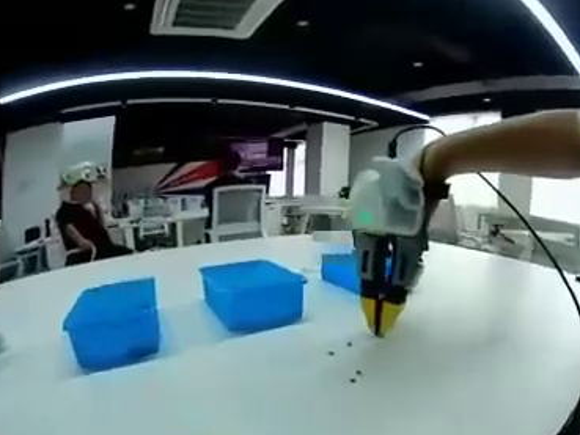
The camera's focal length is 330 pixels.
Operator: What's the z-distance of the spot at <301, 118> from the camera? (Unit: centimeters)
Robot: 538cm
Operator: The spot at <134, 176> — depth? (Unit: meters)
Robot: 4.55m
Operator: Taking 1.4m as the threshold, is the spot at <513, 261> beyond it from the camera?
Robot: no
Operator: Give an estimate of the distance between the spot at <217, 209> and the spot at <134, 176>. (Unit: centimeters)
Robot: 267cm
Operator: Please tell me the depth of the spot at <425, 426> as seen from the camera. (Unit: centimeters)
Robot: 19cm
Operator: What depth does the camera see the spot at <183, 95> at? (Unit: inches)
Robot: 167in
